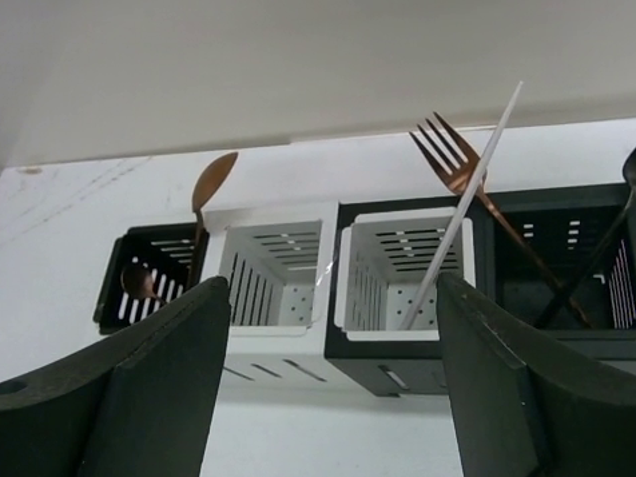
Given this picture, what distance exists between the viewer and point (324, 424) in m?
0.43

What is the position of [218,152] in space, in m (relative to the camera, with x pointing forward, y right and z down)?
(0.613, -0.114, -0.099)

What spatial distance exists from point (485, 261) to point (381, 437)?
7.16 inches

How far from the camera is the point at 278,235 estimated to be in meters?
0.39

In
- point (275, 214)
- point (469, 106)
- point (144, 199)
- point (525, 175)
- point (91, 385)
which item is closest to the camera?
point (91, 385)

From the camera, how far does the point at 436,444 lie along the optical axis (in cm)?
39.7

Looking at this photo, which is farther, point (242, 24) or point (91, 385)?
point (242, 24)

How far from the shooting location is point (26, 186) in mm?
708

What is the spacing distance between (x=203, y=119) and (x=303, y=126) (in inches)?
4.30

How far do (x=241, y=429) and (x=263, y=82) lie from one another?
0.32m

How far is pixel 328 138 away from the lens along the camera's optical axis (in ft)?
1.88

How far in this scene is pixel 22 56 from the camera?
519 millimetres

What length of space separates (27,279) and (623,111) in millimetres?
663

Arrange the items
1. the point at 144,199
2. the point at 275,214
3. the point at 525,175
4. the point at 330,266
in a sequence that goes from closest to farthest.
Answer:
the point at 330,266, the point at 275,214, the point at 525,175, the point at 144,199

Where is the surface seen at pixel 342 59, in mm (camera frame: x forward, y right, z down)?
(464, 22, -160)

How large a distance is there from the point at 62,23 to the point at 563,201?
439 mm

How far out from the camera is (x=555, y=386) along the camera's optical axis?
67mm

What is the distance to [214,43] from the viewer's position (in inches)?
18.36

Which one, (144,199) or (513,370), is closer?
(513,370)

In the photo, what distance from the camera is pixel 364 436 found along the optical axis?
418 millimetres

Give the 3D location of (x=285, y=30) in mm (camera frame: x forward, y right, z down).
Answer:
(440, -27, -176)

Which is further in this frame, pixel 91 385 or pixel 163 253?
pixel 163 253

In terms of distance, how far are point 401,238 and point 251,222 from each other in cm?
10.7
